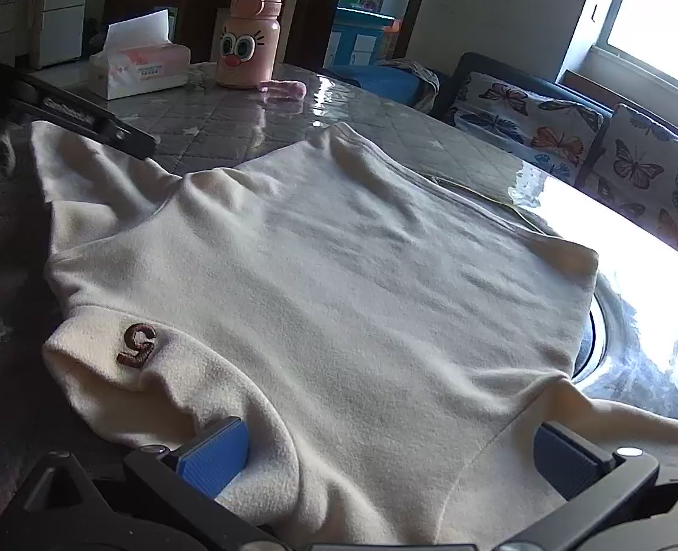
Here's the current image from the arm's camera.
From the camera, how far is the shirt @ (362, 276) (cm)? Format: JSON

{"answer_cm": 26.4}

Estimate the depth separation of the surface at (102, 195) relative to the surface at (115, 416). (in cm) Format: JSON

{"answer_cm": 11.6}

Say the depth of the surface at (480, 57). (in cm) Format: JSON

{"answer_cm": 174.4}

